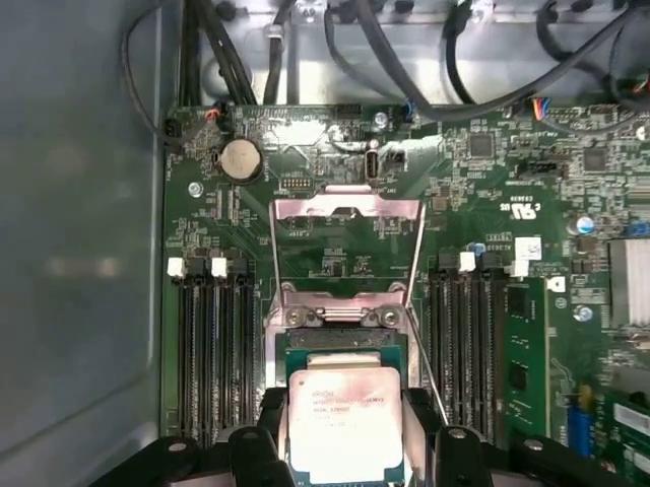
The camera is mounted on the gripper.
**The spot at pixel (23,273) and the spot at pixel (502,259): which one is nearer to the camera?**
spot at pixel (23,273)

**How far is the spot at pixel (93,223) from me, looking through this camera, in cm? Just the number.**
14.8

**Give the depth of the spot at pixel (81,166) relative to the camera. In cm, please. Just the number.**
14.0

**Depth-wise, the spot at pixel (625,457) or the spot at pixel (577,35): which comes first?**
spot at pixel (625,457)

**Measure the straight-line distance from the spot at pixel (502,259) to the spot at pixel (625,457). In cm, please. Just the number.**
9.5

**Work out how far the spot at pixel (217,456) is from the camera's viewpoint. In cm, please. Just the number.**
10.5

